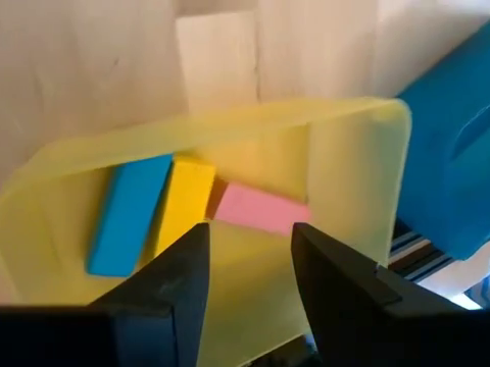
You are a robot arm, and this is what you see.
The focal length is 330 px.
For alignment with the yellow bar, would you move the gripper left or right? Left for the yellow bar.
Does the extended centerline of the gripper come within 22 mm of the yellow tray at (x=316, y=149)? Yes or no? No.
Tool tip moves 31 mm along its heading. Still short of the yellow bar afterwards? Yes or no? Yes.
